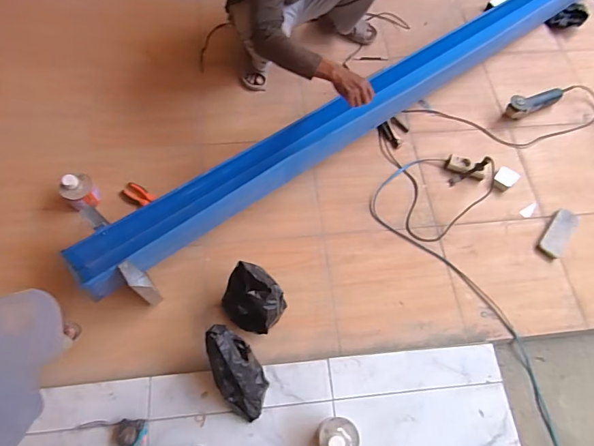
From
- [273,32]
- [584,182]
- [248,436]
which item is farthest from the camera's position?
[584,182]

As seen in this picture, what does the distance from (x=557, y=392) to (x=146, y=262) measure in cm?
123.0

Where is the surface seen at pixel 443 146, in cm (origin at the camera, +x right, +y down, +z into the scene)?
(52.8, -27.5, 151.3)

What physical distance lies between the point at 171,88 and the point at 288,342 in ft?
3.38

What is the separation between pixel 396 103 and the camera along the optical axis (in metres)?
1.45

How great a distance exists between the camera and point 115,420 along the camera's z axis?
108.4cm

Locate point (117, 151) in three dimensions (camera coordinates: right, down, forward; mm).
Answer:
(-630, -250, 1470)

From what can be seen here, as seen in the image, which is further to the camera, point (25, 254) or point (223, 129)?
point (223, 129)

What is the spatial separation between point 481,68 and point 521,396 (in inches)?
46.81

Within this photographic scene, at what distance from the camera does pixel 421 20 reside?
5.777 feet

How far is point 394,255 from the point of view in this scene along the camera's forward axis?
134.3 centimetres

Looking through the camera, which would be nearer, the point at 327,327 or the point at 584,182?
the point at 327,327

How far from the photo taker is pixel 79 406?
3.616 ft

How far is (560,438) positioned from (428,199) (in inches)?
30.75

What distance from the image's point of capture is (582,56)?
1657mm

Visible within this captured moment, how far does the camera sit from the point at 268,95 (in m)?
1.60

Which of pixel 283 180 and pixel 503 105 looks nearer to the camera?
pixel 283 180

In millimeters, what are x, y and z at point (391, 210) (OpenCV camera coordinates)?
(318, -42, 1410)

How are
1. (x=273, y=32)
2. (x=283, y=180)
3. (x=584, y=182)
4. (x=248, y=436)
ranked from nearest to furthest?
(x=248, y=436)
(x=273, y=32)
(x=283, y=180)
(x=584, y=182)

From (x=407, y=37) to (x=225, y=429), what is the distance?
160.9 cm

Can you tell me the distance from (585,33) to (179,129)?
1675mm

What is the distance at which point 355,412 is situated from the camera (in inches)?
44.46

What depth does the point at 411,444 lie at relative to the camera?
3.593 feet
